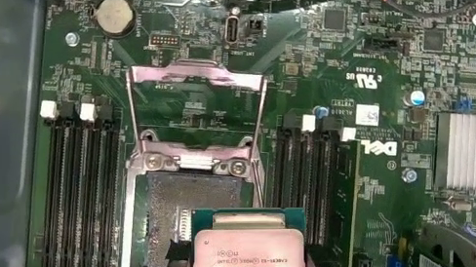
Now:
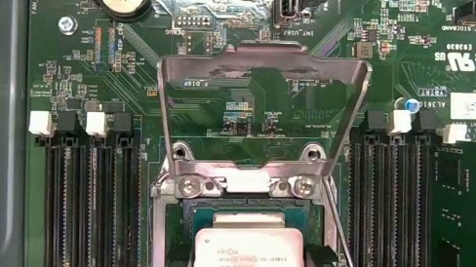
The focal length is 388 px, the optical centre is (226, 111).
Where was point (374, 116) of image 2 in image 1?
[288, 118]
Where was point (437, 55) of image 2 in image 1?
[348, 75]
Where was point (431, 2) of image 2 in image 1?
[346, 34]
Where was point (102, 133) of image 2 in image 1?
[92, 119]
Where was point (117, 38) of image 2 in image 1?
[108, 50]
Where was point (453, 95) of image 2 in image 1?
[358, 106]
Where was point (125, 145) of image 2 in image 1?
[108, 129]
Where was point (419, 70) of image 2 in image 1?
[334, 86]
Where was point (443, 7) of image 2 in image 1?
[355, 39]
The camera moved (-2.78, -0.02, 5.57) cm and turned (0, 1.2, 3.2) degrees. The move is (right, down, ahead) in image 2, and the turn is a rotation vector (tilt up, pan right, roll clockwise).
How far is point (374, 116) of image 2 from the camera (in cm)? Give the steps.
Same point in image 1: (288, 118)
Lens distortion: small
Without the rotation = (288, 118) rotated by (0, -1.2, -3.2) degrees = (280, 115)
Disparity in x = 280 - 374 = -94 px
Pixels from centre = 280 - 226 = 54 px
Depth = (focal length * move right - pixels from centre * move ahead) / disparity = (388 * (-2.78) - 54 * 5.57) / (-94) = (-1078.64 - 300.78) / (-94) = -1379.42 / (-94) = 14.7 cm
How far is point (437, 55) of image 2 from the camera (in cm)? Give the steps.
Same point in image 1: (348, 75)
Lens distortion: small
Without the rotation = (348, 75) rotated by (0, -1.2, -3.2) degrees = (337, 69)
Disparity in x = 337 - 437 = -100 px
Pixels from centre = 337 - 226 = 111 px
Depth = (focal length * move right - pixels from centre * move ahead) / disparity = (388 * (-2.78) - 111 * 5.57) / (-100) = (-1078.64 - 618.27) / (-100) = -1696.91 / (-100) = 17.0 cm
